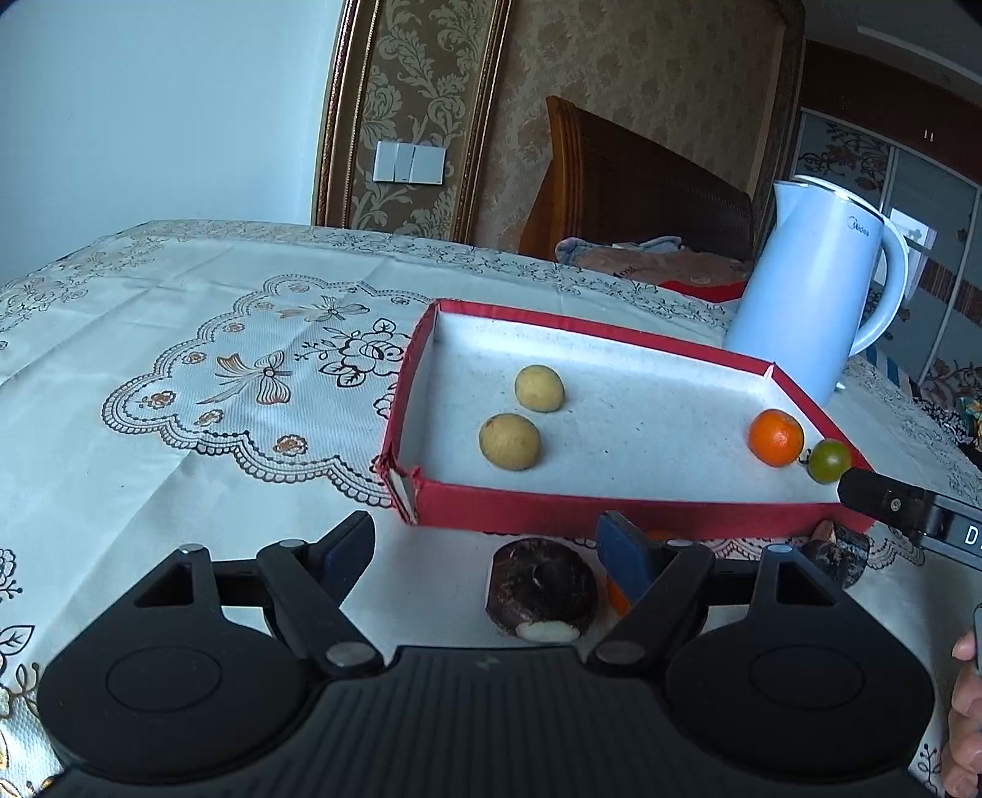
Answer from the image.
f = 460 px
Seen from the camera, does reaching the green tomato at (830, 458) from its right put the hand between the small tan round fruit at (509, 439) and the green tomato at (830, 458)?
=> no
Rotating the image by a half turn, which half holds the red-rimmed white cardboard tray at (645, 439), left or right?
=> left
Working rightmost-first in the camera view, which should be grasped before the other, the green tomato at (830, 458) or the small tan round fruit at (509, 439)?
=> the green tomato
